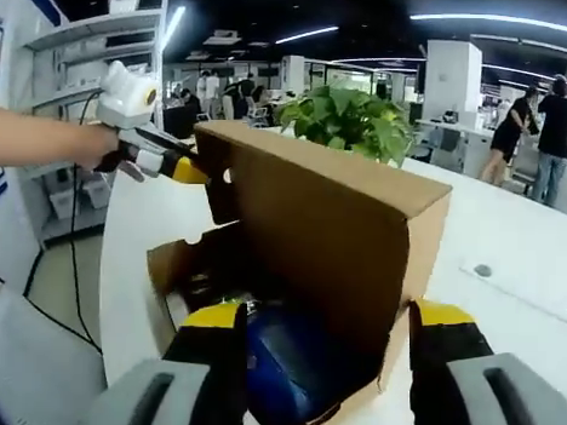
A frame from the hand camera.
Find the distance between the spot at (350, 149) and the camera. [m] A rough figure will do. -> The depth is 0.59 m.
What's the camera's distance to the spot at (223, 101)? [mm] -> I'd estimate 5132 mm.
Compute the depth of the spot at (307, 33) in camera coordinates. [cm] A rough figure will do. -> Estimated at 470 cm.
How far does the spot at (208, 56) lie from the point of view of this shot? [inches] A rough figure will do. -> I'd say 223 in.
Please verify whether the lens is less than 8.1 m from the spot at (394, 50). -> yes
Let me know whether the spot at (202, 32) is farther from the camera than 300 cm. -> yes
